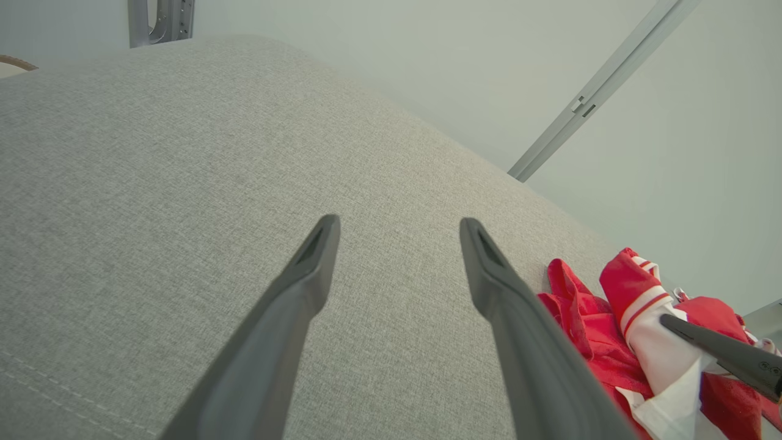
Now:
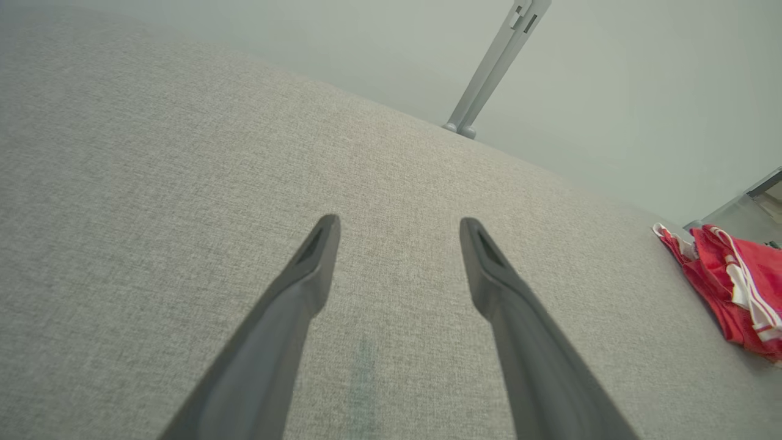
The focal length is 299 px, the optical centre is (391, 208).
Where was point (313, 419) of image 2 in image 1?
[440, 292]
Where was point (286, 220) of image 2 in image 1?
[423, 196]
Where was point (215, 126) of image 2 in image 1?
[381, 135]
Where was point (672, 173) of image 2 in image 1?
[707, 265]
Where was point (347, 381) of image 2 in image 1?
[457, 283]
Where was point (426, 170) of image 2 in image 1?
[501, 195]
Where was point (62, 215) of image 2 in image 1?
[318, 159]
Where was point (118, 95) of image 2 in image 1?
[329, 105]
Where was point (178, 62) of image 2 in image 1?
[354, 92]
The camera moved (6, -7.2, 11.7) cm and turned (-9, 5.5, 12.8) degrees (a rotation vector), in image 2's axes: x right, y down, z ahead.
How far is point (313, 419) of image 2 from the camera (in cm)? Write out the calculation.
In image 1: (440, 292)
Lens distortion: small
Without the rotation = (440, 292) rotated by (9, -5.5, -12.8) degrees = (422, 234)
Shift in y = 234 - 419 = -185 px
Pixels from centre = 234 - 208 = 26 px
Depth = (focal length × move down - pixels from centre × move ahead) / shift = (299 × (-7.2) - 26 × 11.7) / (-185) = (-2152.8 - 304.2) / (-185) = -2457 / (-185) = 13.3 cm
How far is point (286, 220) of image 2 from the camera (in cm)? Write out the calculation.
In image 1: (423, 196)
Lens distortion: small
Without the rotation = (423, 196) rotated by (9, -5.5, -12.8) degrees = (386, 145)
Shift in x = 386 - 286 = 100 px
Pixels from centre = 386 - 391 = -5 px
Depth = (focal length × move right - pixels from centre × move ahead) / shift = (299 × 6 - (-5) × 11.7) / 100 = (1794 - (-58.5)) / 100 = 1852.5 / 100 = 18.5 cm
